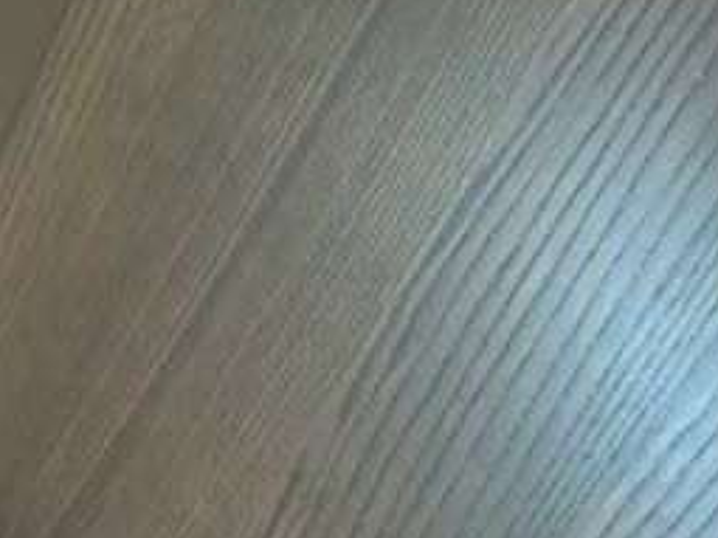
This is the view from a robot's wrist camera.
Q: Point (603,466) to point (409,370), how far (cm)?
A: roughly 9.3 centimetres
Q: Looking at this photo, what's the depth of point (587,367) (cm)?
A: 37.9 centimetres or so.
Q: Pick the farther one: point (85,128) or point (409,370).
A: Point (85,128), by depth.
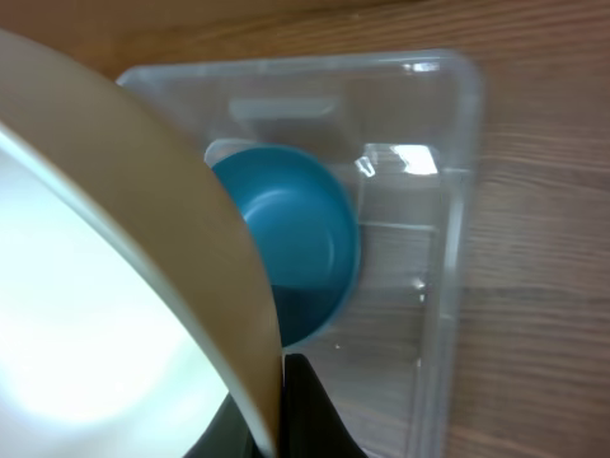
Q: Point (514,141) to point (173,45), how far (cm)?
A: roughly 39.6 centimetres
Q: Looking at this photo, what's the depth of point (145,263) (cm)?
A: 5.4 centimetres or so.
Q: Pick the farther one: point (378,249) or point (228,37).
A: Point (228,37), by depth.
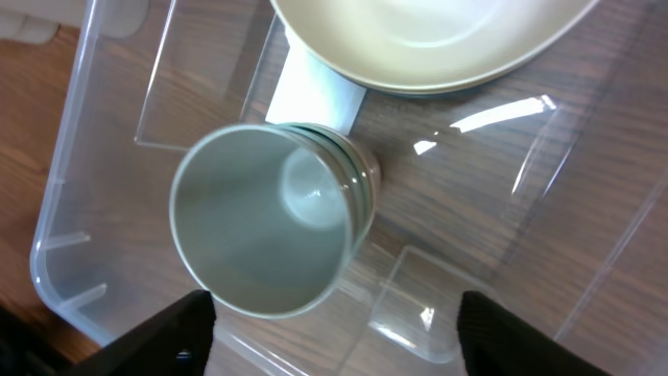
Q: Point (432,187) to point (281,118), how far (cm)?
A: roughly 13.3 centimetres
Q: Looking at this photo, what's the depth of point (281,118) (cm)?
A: 28.0 centimetres or so.
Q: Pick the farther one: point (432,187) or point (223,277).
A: Point (432,187), by depth.
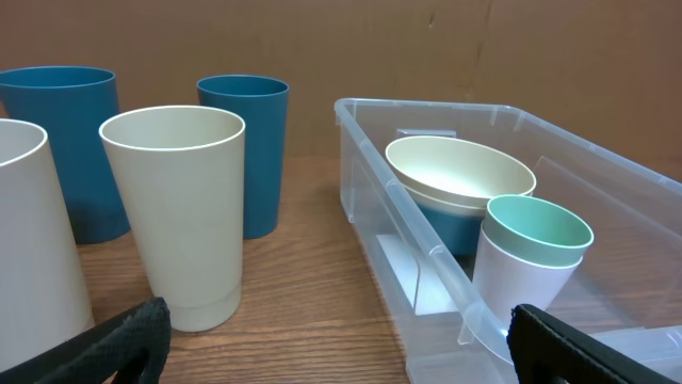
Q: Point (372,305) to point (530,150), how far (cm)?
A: roughly 31.0 centimetres
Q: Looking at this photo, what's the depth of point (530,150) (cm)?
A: 46.5 centimetres or so.
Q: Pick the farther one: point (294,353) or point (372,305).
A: Point (372,305), by depth.
